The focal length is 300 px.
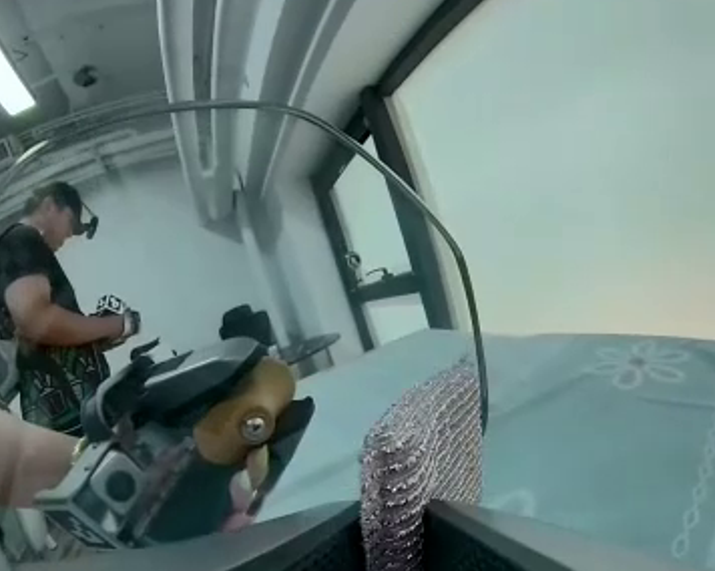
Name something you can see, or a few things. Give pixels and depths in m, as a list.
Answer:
- chainmail scrubber (416, 487): 0.075 m

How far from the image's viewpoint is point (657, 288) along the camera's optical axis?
1.827 ft

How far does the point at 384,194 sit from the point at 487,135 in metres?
0.68

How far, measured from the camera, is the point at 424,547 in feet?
0.24

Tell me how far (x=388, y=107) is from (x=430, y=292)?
0.88 metres

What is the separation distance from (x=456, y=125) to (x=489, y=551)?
1266mm

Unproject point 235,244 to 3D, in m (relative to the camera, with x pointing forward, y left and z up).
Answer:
(2.948, 1.175, 0.420)

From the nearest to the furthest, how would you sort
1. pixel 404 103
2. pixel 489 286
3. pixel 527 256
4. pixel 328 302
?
pixel 527 256 → pixel 489 286 → pixel 404 103 → pixel 328 302

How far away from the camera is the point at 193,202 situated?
2480mm

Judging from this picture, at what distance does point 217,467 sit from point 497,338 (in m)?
0.64

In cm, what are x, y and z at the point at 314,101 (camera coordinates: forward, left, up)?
(136.4, 21.0, 85.3)

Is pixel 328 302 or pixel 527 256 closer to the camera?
pixel 527 256

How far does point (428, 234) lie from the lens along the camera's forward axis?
1367 mm

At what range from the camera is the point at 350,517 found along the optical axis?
0.07 m

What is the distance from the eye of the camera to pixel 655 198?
53.1 centimetres

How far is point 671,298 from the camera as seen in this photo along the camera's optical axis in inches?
20.66

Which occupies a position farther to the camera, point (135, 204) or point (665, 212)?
point (135, 204)

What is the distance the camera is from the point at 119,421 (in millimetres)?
155
